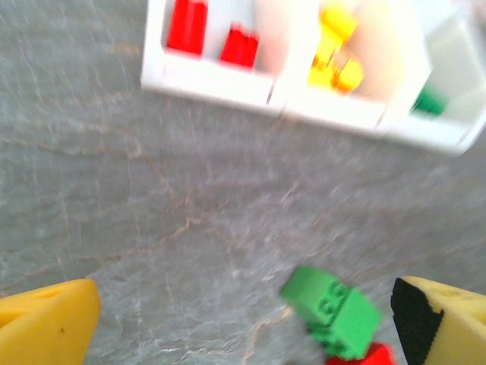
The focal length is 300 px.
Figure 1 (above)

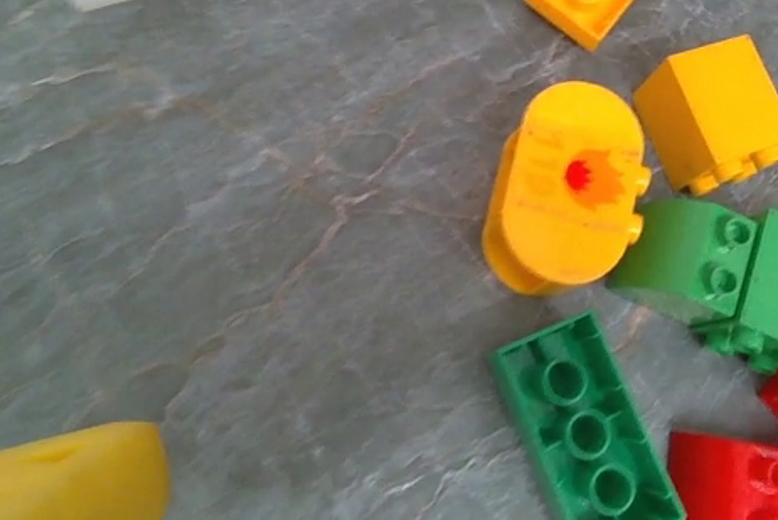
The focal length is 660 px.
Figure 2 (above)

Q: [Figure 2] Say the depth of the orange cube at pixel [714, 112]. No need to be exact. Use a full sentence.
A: From where the picture was taken, the orange cube at pixel [714, 112] is about 8 inches away.
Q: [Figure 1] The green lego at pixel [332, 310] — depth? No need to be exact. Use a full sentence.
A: Seen from the camera, the green lego at pixel [332, 310] lies at a depth of 8 inches.
